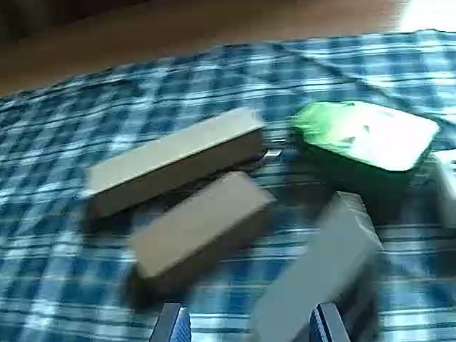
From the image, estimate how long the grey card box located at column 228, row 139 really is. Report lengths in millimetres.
93
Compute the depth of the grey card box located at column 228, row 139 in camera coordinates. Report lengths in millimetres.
210
